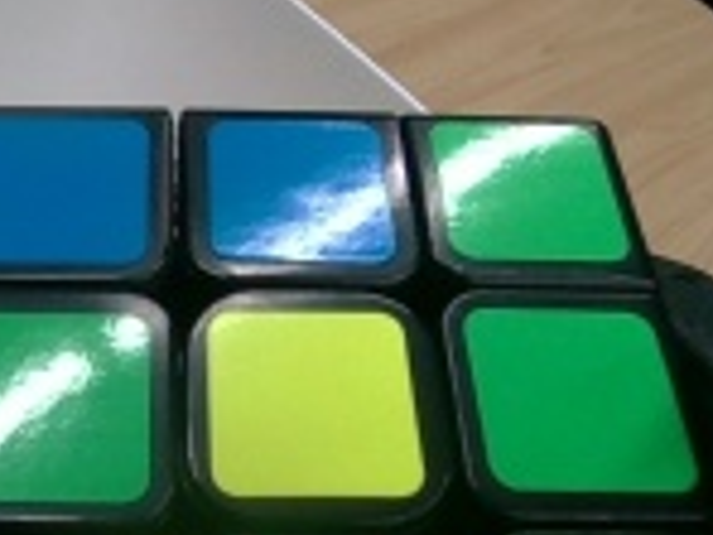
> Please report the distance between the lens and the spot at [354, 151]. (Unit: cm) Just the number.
9.8
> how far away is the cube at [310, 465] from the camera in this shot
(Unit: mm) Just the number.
78
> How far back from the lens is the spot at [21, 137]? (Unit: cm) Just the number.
9.3
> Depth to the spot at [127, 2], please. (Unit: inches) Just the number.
10.6
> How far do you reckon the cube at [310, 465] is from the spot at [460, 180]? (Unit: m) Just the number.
0.032
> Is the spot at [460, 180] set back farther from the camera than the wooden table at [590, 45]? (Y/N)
N
